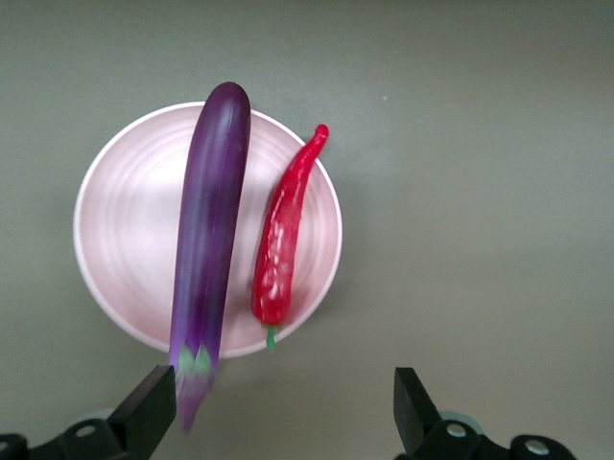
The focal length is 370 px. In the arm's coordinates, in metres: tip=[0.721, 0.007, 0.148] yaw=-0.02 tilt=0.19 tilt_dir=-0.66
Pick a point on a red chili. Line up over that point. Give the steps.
Red chili: pixel (282, 249)
Going straight down, the gripper lands at: (271, 285)
Offset right in the picture ≈ 0.009 m
Offset up in the picture ≈ 0.026 m
Picture right, in the arm's axes = (cos(yaw), sin(yaw)) = (cos(-0.02), sin(-0.02)) = (1.000, -0.020)
Picture up, in the arm's axes = (-sin(yaw), cos(yaw)) = (0.020, 1.000)
Move = offset right * picture right + offset up * picture up = 0.009 * (1.000, -0.020) + 0.026 * (0.020, 1.000) = (0.010, 0.026) m
New position = tip + move = (0.721, 0.007) + (0.010, 0.026) = (0.731, 0.033) m
Length of the move = sqrt(0.010^2 + 0.026^2) = 0.028 m
Already lined up (within 0.02 m)? 0.028 >= 0.02, so no
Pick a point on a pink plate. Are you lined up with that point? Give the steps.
Pink plate: pixel (125, 239)
Going straight down, the gripper lands at: (271, 285)
Offset right in the picture ≈ -0.110 m
Offset up in the picture ≈ 0.036 m
Picture right, in the arm's axes = (cos(yaw), sin(yaw)) = (cos(-0.02), sin(-0.02)) = (1.000, -0.020)
Picture up, in the arm's axes = (-sin(yaw), cos(yaw)) = (0.020, 1.000)
Move = offset right * picture right + offset up * picture up = -0.110 * (1.000, -0.020) + 0.036 * (0.020, 1.000) = (-0.109, 0.038) m
New position = tip + move = (0.721, 0.007) + (-0.109, 0.038) = (0.612, 0.045) m
Length of the move = sqrt((-0.109)^2 + 0.038^2) = 0.115 m
Lined up (within 0.02 m)? 0.115 >= 0.02, so no
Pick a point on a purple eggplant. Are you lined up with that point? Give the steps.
Purple eggplant: pixel (206, 249)
Going straight down, the gripper lands at: (271, 285)
Offset right in the picture ≈ -0.043 m
Offset up in the picture ≈ 0.035 m
Picture right, in the arm's axes = (cos(yaw), sin(yaw)) = (cos(-0.02), sin(-0.02)) = (1.000, -0.020)
Picture up, in the arm's axes = (-sin(yaw), cos(yaw)) = (0.020, 1.000)
Move = offset right * picture right + offset up * picture up = -0.043 * (1.000, -0.020) + 0.035 * (0.020, 1.000) = (-0.042, 0.036) m
New position = tip + move = (0.721, 0.007) + (-0.042, 0.036) = (0.679, 0.043) m
Length of the move = sqrt((-0.042)^2 + 0.036^2) = 0.055 m
Lined up (within 0.02 m)? 0.055 >= 0.02, so no
